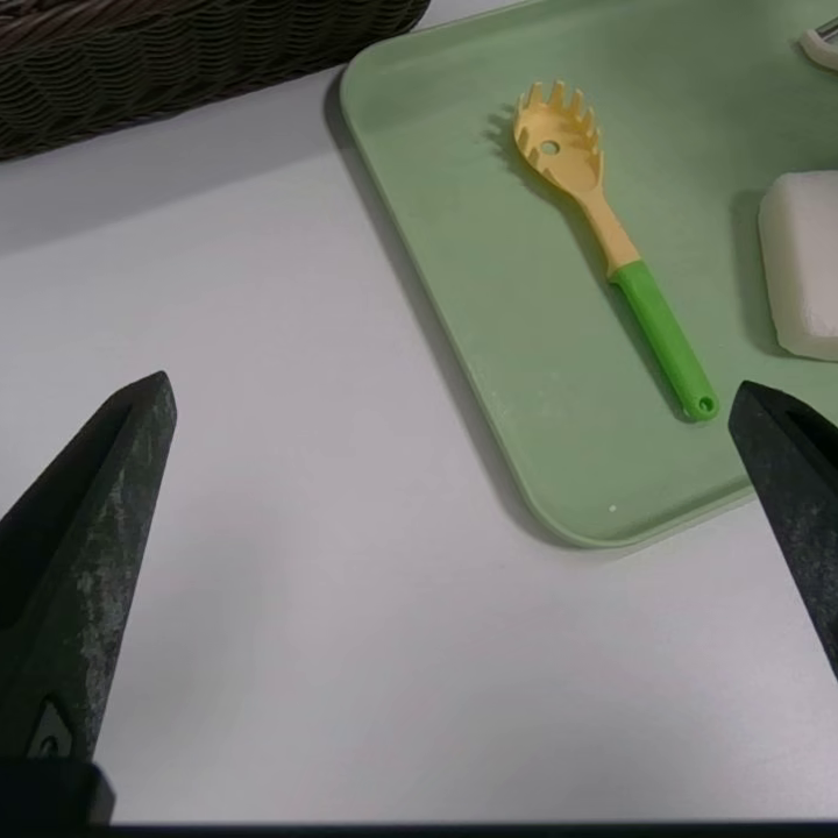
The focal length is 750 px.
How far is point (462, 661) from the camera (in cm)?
28.7
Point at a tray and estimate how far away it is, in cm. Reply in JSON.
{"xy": [722, 112], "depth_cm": 37.5}
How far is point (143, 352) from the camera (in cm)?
32.1
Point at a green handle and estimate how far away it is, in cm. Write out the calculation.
Position in the image: (680, 364)
Opposite edges: (624, 265), (710, 418)
Span in pixels = sqrt((710 - 624)^2 + (418 - 265)^2) = 176 px
Physical span ≈ 7.5 cm
Distance = focal length * physical span / span in pixels = 750 * 7.5 / 176 = 32.0 cm
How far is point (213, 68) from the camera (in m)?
0.336
